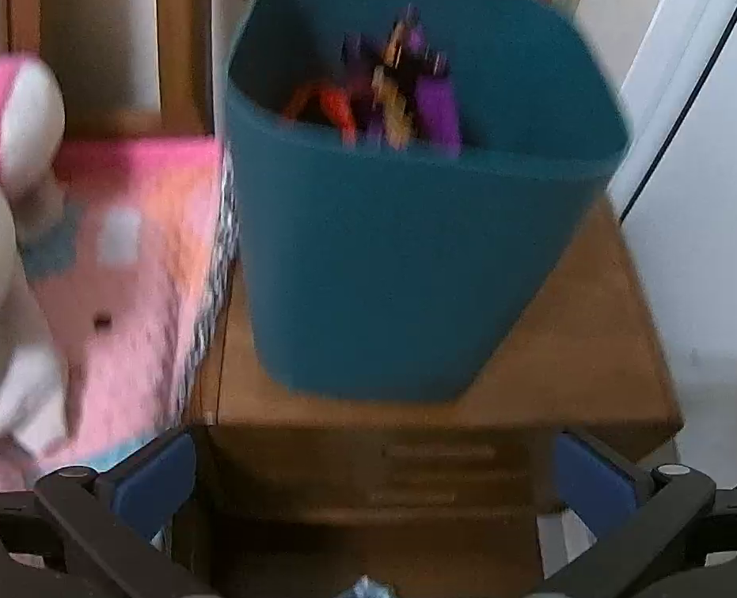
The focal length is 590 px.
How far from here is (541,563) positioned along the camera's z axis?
3.023 ft

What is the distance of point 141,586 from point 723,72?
2.513ft

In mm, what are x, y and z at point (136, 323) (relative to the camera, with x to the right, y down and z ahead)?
(-215, 23, 521)

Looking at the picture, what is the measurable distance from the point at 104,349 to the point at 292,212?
0.951 feet

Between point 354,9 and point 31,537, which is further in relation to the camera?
point 354,9

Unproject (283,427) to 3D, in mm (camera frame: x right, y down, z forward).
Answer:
(-75, 113, 511)

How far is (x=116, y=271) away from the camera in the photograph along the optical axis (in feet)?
1.786

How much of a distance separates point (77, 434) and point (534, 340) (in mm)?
443

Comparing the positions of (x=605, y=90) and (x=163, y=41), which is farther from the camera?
(x=163, y=41)

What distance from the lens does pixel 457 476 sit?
65.7cm

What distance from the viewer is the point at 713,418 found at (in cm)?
60.8

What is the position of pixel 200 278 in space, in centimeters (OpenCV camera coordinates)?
(-16.7, -2.0, 57.5)

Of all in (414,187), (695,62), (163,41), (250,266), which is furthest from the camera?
(695,62)

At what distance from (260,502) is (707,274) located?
635mm

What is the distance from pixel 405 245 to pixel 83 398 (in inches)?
12.70

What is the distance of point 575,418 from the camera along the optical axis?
54.6 centimetres

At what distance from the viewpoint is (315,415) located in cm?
51.1

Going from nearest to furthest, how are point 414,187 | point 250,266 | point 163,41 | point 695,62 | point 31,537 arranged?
1. point 31,537
2. point 414,187
3. point 250,266
4. point 163,41
5. point 695,62

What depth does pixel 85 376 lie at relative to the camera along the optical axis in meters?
0.474

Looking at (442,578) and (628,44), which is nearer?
(628,44)

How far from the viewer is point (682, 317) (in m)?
0.690

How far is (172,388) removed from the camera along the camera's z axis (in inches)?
20.20

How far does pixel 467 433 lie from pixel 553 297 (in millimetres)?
187
